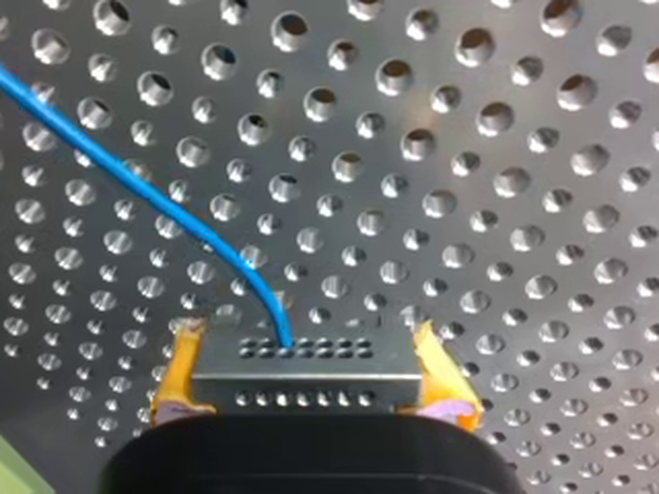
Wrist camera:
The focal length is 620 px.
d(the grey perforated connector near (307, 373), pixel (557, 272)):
11.2 centimetres.
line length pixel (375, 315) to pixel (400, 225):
3.8 centimetres.
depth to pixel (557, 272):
19.4 centimetres.
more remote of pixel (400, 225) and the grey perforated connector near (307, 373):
Pixel (400, 225).
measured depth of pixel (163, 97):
16.8 centimetres.
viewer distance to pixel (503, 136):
16.8 centimetres.
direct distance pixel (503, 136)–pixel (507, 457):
14.2 centimetres.
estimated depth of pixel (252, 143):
17.3 centimetres.
